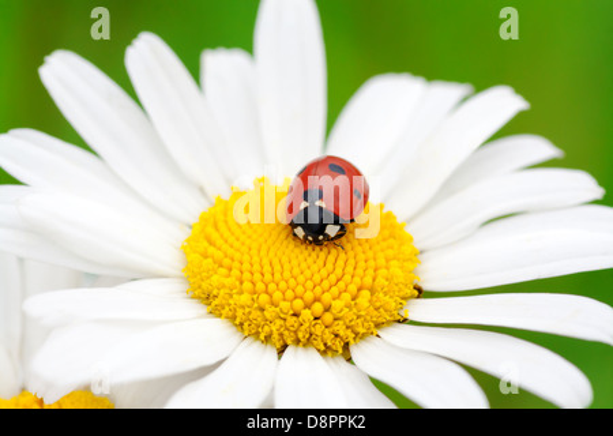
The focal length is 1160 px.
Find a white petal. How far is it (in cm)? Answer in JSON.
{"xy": [501, 360], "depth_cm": 7.4}
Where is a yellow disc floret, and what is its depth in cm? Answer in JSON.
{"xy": [300, 273], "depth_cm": 8.3}
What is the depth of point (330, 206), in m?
0.085
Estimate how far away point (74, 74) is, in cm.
9.2
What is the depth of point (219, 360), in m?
0.078
